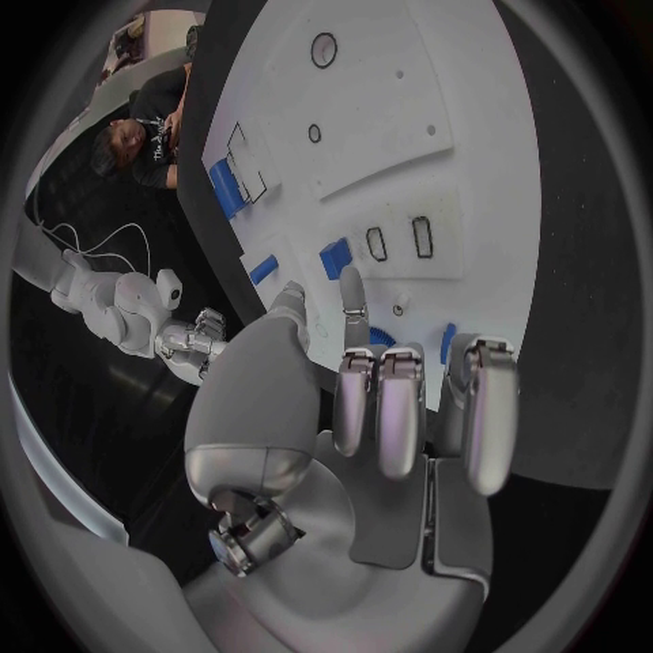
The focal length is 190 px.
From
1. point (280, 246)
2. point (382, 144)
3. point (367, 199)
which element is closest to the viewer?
point (382, 144)

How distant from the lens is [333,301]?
0.740 ft

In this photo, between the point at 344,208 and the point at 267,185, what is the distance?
9.0 cm

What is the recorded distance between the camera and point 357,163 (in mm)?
113

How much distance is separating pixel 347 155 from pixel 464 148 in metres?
0.079

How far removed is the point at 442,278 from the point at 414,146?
0.245 ft

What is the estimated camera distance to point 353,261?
0.167 meters

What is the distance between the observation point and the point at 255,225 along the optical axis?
9.92 inches

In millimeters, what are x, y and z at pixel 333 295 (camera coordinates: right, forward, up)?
(7, 220, 30)

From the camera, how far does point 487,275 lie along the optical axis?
98mm

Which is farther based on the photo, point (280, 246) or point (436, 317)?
point (280, 246)

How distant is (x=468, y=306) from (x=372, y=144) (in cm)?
11.7

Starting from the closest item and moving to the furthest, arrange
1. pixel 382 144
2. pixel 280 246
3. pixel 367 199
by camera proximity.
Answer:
pixel 382 144
pixel 367 199
pixel 280 246

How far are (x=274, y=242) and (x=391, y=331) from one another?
0.543 ft

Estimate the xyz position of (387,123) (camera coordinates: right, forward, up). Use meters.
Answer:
(0.036, 0.085, 0.101)

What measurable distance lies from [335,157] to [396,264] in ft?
0.272

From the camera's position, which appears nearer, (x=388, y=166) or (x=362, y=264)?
(x=388, y=166)

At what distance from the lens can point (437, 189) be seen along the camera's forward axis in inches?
3.57

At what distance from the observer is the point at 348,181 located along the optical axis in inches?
4.92

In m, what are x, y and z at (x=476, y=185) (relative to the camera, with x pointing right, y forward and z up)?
(0.088, 0.077, 0.067)

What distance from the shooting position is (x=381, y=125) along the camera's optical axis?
0.088 meters

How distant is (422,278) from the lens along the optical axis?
136mm

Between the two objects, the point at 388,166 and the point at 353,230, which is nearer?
the point at 388,166
